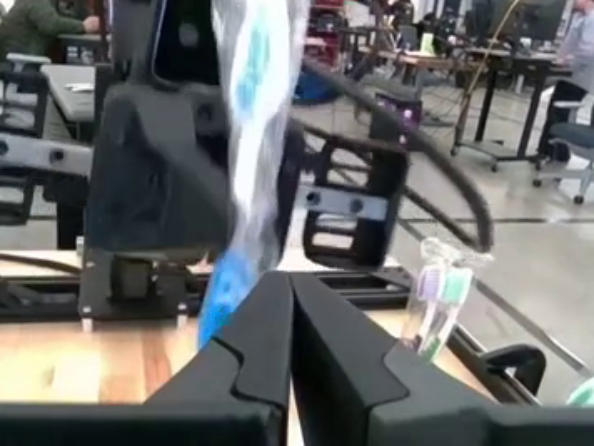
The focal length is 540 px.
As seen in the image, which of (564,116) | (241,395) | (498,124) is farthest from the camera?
(498,124)

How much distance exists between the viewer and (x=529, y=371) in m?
0.638

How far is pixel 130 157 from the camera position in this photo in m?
0.178

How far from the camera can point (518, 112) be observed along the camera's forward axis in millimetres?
5655

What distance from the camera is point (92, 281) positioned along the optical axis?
2.005ft

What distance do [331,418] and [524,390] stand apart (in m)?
0.583

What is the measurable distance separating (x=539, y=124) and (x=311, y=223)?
561.9cm

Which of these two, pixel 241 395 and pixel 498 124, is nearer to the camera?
pixel 241 395

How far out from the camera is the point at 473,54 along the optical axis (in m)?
5.036

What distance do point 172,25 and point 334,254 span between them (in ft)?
0.376

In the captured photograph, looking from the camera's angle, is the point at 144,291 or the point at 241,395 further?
the point at 144,291

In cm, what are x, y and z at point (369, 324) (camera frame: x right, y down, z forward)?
(1.0, 1.5, 8.2)

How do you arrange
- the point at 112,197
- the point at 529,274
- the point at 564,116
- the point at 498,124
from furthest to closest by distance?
1. the point at 498,124
2. the point at 564,116
3. the point at 529,274
4. the point at 112,197

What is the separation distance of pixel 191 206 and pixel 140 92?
56 mm

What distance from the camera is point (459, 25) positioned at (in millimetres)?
5322

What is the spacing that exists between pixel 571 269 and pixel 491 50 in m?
2.331

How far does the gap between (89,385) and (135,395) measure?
4.7 cm

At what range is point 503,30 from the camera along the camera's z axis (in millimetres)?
4735

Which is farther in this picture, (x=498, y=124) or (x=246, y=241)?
(x=498, y=124)

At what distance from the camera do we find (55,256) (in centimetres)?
70.7

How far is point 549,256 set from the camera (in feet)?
10.996

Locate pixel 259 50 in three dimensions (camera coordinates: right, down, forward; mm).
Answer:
(-8, -38, 117)

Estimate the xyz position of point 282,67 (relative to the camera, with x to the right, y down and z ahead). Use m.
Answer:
(-0.003, -0.034, 0.117)
